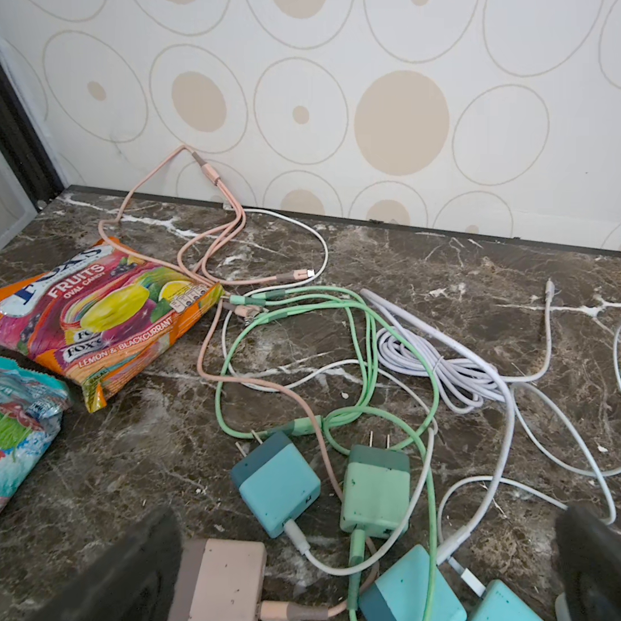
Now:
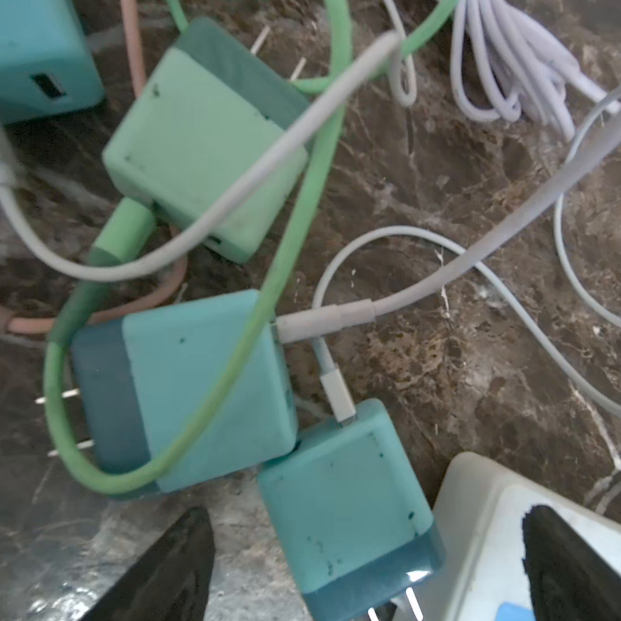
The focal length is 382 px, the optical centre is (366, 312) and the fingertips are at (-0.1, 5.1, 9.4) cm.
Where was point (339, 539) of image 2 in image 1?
out of view
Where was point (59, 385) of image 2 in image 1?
out of view
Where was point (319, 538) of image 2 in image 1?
out of view
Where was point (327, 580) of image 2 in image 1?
out of view
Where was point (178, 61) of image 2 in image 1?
[356, 466]
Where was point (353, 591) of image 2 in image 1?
out of view
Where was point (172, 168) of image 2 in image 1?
[371, 509]
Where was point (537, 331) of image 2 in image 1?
[556, 502]
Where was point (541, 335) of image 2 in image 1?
[560, 504]
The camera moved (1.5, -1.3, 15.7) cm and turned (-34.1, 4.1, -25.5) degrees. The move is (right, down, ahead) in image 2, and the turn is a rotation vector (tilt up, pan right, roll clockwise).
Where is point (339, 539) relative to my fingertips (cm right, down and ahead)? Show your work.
Match in image 1: out of view, so can't triangulate
Depth ≈ 10.1 cm
Right of the camera ≈ -0.7 cm
Down from the camera ≈ 5.6 cm
Offset = (right, down, depth) − fingertips = (-0.7, 5.6, 10.1) − (-0.1, 5.1, 9.4) = (-0.6, 0.5, 0.7) cm
Between the fingers? yes
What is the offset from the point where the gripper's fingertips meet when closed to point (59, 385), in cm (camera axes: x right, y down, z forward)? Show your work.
Match in image 1: out of view, so can't triangulate
Depth ≈ 9.0 cm
Right of the camera = (x − centre x) × depth / focal length = (59 − 366) × 9.0 / 382 = -7.2 cm
Down from the camera = (y − centre y) × depth / focal length = (385 − 312) × 9.0 / 382 = 1.7 cm
Offset = (right, down, depth) − fingertips = (-7.2, 1.7, 9.0) − (-0.1, 5.1, 9.4) = (-7.1, -3.4, -0.4) cm
Between the fingers? no
